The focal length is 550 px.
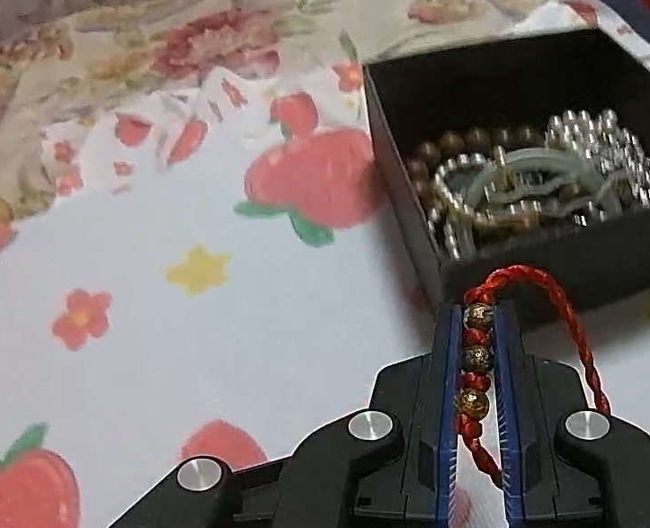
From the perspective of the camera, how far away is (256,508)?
0.079m

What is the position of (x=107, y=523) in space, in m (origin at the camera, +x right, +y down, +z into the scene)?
(-0.090, 0.101, 0.188)

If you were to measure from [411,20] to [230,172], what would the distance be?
82.6 cm

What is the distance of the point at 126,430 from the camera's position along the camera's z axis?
0.698 ft

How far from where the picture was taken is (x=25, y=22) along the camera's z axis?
176.6cm

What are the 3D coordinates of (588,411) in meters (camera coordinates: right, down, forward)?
(0.040, 0.025, 0.079)

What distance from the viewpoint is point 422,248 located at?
196mm

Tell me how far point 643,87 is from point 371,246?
149 mm

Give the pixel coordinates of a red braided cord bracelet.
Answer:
[479,361]

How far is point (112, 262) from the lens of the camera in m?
0.275

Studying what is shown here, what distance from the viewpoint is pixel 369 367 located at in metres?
0.212

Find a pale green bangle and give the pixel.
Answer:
[524, 172]

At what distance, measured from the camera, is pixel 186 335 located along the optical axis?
0.780 ft

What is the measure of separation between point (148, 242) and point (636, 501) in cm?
25.8

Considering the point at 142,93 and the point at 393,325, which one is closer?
the point at 393,325

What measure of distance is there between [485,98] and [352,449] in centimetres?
22.6

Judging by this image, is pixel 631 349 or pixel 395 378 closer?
pixel 395 378

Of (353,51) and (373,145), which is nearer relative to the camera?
(373,145)

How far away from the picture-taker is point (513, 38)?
242 millimetres
